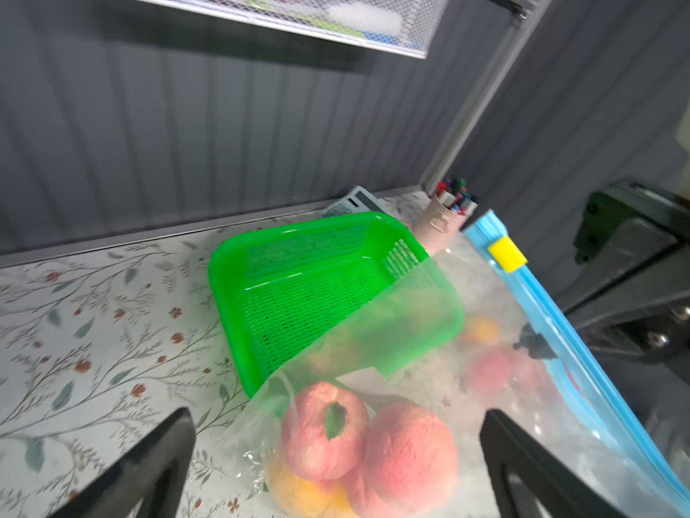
Operator: the surface at (x=595, y=224) or the surface at (x=285, y=202) nearer to camera
Robot: the surface at (x=595, y=224)
Operator: Estimate the real-world distance between the surface at (x=595, y=224) and the surface at (x=5, y=27).
Robot: 52.0 cm
Operator: At what distance from the camera does the surface at (x=484, y=494) appear?
Robot: 16.7 cm
Operator: Can you tell me whether the surface at (x=168, y=232) or the surface at (x=324, y=198) is closer to the camera?
Robot: the surface at (x=168, y=232)
